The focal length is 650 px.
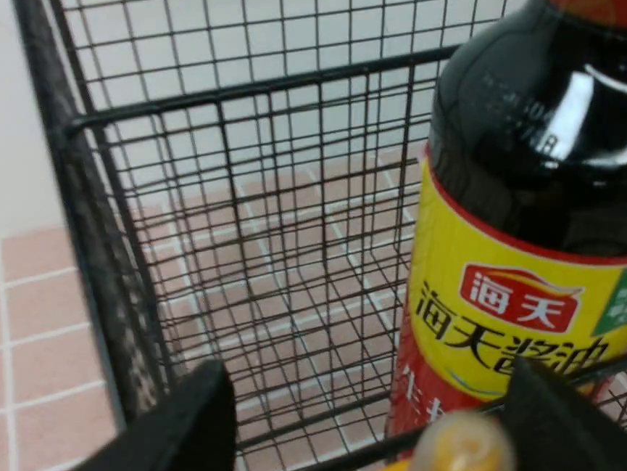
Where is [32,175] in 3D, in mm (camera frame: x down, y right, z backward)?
(-35, -162, -393)

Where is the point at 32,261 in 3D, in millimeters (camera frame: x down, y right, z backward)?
(15, -164, -397)

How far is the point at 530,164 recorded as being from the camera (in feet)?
0.397

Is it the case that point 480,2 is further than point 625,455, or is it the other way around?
point 480,2

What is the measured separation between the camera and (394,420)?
0.210 metres

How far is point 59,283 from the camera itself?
15.15 inches

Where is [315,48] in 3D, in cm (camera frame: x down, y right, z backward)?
(-10.0, 0.1, -35.1)

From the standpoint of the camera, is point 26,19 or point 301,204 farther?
point 301,204

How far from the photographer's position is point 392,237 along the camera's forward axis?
404 millimetres

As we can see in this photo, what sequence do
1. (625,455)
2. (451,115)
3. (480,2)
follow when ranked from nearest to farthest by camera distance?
(625,455), (451,115), (480,2)

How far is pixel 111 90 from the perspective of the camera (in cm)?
37.1

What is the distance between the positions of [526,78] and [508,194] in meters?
0.022

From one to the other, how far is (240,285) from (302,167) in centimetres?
10.9

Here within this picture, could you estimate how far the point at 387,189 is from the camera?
16.23 inches

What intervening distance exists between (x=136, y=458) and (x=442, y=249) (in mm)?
84

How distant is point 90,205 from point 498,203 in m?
0.086

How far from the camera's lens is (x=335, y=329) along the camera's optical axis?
35.0 centimetres

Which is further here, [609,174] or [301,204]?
[301,204]

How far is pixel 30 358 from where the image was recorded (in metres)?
0.348

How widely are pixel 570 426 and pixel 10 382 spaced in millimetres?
316

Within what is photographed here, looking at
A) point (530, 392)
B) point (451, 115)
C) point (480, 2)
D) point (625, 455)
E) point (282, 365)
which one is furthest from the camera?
point (480, 2)

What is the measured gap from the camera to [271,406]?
318 mm
